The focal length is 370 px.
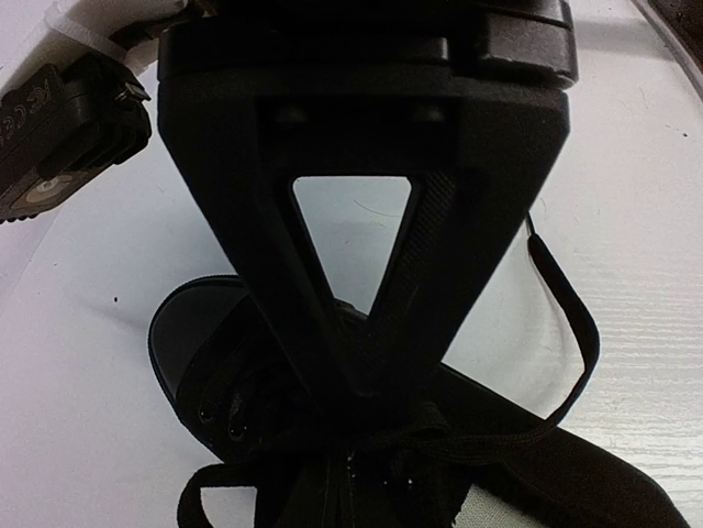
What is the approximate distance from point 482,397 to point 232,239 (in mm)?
102

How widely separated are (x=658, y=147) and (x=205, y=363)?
11.39 inches

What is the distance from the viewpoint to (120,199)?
354mm

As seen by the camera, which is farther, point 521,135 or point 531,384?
point 531,384

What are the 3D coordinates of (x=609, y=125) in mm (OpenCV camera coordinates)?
(182, -89, 199)

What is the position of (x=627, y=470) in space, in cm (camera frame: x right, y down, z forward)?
(9.2, 6.9, 8.2)

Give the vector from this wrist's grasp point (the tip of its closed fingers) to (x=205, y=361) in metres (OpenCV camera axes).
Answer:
(-0.056, -0.009, 0.050)

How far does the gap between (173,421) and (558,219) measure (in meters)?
0.24

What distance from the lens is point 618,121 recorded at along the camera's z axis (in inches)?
7.81

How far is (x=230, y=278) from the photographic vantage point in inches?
6.92

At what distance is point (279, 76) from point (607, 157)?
22.5 centimetres

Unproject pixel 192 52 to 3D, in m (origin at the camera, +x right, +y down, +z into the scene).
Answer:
(-0.023, -0.031, 0.048)

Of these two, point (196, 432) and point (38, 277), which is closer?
point (196, 432)

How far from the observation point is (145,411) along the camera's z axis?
19.4cm

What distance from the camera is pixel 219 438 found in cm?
12.9

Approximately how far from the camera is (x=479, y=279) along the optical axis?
6.6cm

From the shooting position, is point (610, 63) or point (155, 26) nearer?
point (155, 26)

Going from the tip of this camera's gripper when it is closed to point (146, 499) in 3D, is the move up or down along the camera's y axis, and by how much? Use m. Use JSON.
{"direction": "down", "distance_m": 0.085}

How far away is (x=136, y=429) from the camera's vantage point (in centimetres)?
18.9

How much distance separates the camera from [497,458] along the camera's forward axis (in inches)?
3.75

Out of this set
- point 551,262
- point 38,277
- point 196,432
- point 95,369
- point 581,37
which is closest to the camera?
point 196,432

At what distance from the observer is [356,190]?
23.7cm

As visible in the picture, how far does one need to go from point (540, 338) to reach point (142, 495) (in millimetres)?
227

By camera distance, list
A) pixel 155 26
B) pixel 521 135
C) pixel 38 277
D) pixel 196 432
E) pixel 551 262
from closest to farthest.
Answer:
pixel 521 135 < pixel 155 26 < pixel 196 432 < pixel 551 262 < pixel 38 277

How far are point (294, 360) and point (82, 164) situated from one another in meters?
0.07

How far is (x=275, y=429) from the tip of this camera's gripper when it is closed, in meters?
0.04

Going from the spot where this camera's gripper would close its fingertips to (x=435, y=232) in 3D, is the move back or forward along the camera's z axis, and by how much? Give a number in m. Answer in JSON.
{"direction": "back", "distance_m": 0.026}
